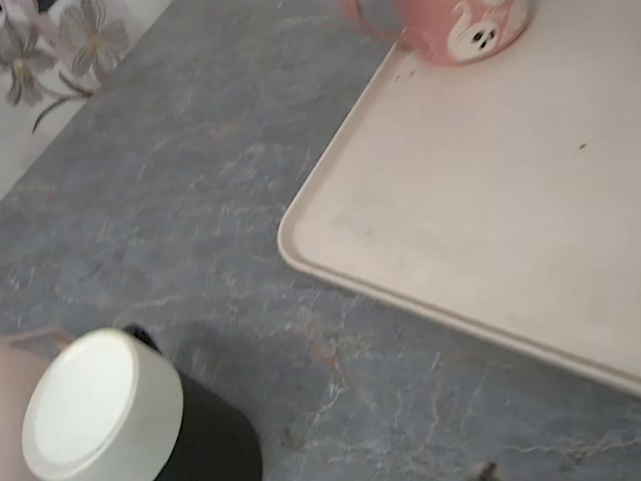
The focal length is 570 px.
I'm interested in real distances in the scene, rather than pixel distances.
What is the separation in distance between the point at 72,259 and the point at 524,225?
378 millimetres

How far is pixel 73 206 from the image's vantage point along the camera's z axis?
56.2cm

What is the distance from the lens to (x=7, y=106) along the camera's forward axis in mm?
664

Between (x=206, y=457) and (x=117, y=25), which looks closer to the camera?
(x=206, y=457)

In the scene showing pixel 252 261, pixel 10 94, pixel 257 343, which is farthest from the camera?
pixel 10 94

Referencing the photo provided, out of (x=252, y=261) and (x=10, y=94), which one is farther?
(x=10, y=94)

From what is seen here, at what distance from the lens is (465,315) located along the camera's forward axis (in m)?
0.33

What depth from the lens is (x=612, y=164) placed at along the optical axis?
1.131 feet

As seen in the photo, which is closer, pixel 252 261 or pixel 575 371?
pixel 575 371

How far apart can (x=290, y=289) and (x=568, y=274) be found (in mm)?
159

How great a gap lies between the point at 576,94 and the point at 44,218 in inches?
19.24

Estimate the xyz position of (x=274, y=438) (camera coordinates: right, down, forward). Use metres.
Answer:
(-0.028, 0.102, 0.331)

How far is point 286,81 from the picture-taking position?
20.87 inches

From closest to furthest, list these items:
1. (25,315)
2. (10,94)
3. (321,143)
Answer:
(321,143), (25,315), (10,94)

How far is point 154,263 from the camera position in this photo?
0.46m

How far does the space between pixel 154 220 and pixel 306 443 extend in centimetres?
24.8

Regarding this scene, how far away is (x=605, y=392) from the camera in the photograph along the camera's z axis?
11.23 inches

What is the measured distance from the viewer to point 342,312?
1.189 ft

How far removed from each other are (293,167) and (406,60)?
0.12m

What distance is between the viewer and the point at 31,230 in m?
0.57

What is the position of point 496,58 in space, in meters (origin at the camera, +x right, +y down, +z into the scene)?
(0.121, -0.123, 0.429)

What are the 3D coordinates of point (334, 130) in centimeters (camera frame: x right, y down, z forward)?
(0.8, -8.3, 46.2)

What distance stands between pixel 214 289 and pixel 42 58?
0.47 metres
